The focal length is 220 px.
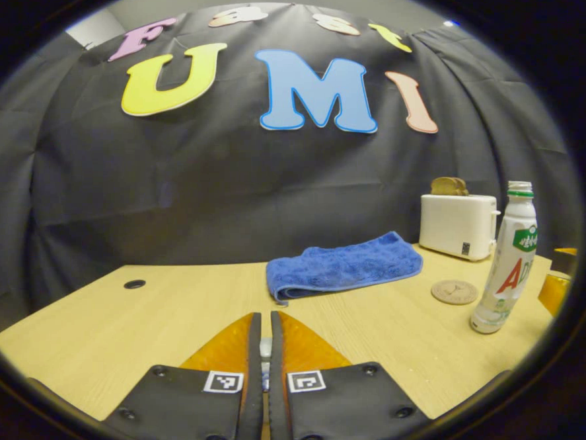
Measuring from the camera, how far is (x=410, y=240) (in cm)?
62.8

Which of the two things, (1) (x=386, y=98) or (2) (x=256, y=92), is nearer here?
(2) (x=256, y=92)

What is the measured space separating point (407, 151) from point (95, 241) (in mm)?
1025

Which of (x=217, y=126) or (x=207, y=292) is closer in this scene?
(x=207, y=292)

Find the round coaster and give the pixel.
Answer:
(453, 292)

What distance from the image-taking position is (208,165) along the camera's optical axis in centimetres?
48.2

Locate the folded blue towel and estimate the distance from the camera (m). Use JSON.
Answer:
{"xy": [345, 266], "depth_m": 0.401}

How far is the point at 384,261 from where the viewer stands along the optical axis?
1.341ft

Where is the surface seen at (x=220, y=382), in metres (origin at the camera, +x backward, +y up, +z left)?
(-0.050, -0.064, 0.022)

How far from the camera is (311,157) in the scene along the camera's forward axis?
0.528 metres

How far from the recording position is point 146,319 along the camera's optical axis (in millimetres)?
247

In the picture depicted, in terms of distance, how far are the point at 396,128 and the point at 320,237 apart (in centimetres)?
46.2

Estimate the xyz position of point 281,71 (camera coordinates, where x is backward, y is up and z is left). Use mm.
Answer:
(-464, 479, 15)

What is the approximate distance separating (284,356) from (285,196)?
481 mm

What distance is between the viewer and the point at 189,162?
1.539ft

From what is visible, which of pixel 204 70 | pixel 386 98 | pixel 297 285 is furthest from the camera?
pixel 386 98

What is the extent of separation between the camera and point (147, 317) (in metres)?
0.253

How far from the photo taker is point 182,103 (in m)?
0.428

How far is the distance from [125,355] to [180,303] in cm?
17.2
